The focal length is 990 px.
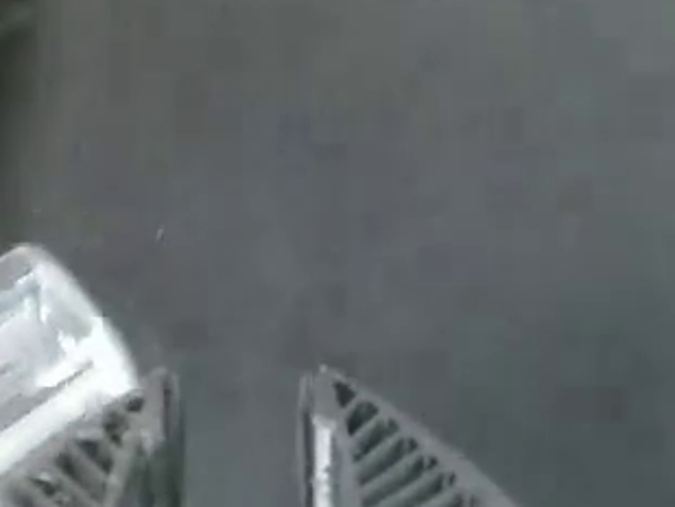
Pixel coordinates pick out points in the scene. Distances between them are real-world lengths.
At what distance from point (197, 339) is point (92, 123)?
0.185 feet

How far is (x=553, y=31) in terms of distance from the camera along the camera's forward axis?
0.875 ft

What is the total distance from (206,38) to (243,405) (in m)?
0.091

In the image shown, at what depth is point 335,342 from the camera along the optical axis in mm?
217

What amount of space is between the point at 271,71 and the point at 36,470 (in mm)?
151

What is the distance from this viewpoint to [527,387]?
225 millimetres

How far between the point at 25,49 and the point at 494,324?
126 millimetres

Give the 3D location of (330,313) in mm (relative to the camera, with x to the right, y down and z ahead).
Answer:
(-1, 13, 219)

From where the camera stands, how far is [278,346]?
21.3 centimetres

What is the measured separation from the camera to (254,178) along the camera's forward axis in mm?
228

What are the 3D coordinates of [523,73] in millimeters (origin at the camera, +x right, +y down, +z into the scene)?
(48, -46, 259)

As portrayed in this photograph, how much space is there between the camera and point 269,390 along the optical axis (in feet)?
0.686

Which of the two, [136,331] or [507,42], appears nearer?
[136,331]

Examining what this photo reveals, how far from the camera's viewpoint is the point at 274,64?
0.791ft

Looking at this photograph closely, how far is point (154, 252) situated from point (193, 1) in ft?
0.224

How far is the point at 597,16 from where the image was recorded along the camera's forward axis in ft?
0.893

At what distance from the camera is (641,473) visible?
22.3cm

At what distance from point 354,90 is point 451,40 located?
0.032 m

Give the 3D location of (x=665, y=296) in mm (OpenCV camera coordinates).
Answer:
(77, 10, 242)
